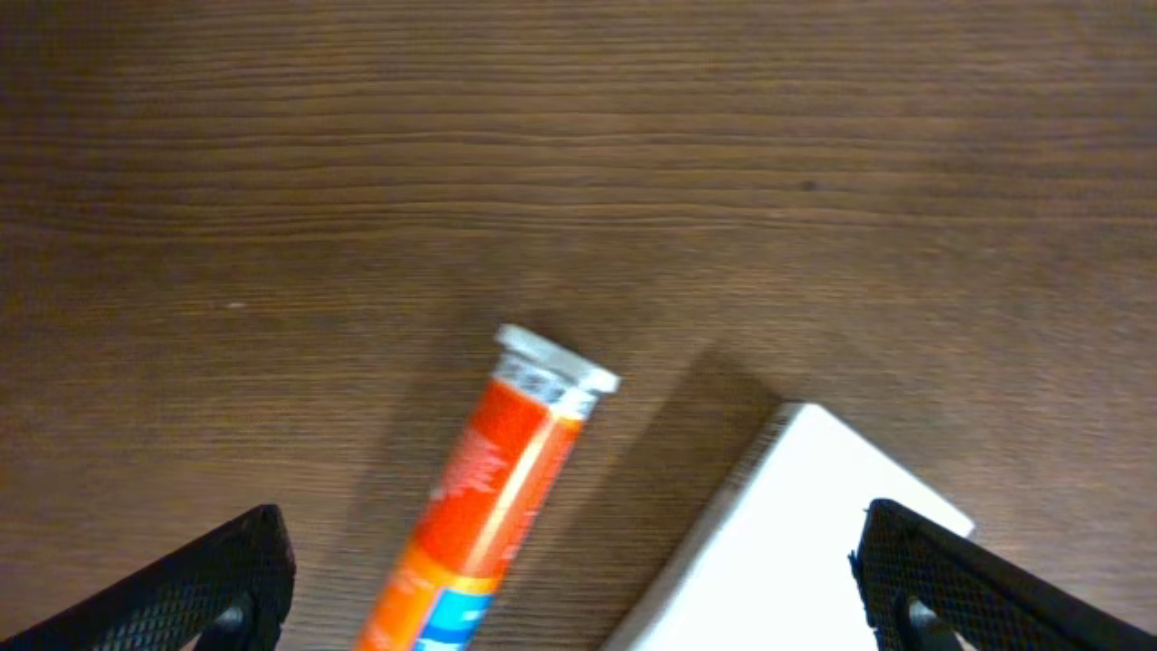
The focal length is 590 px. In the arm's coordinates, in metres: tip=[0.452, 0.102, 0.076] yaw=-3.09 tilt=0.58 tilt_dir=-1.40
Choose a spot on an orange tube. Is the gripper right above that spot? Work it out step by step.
Orange tube: pixel (548, 386)
Where the gripper would land: (597, 468)
Gap right in the image ≈ -0.011 m
Gap up in the image ≈ 0.025 m
Image right, in the arm's axes = (cos(yaw), sin(yaw)) = (cos(-3.09), sin(-3.09)) = (-0.999, -0.052)
Image up, in the arm's axes = (-sin(yaw), cos(yaw)) = (0.052, -0.999)
Move = gap right × image right + gap up × image up = -0.011 × (-0.999, -0.052) + 0.025 × (0.052, -0.999) = (0.012, -0.024) m
Goal = tip + move = (0.452, 0.102) + (0.012, -0.024) = (0.464, 0.078) m
Distance to move = √(0.012² + (-0.024)²) = 0.027 m
Lined up (within 0.02 m)? 0.027 ≥ 0.02, so no
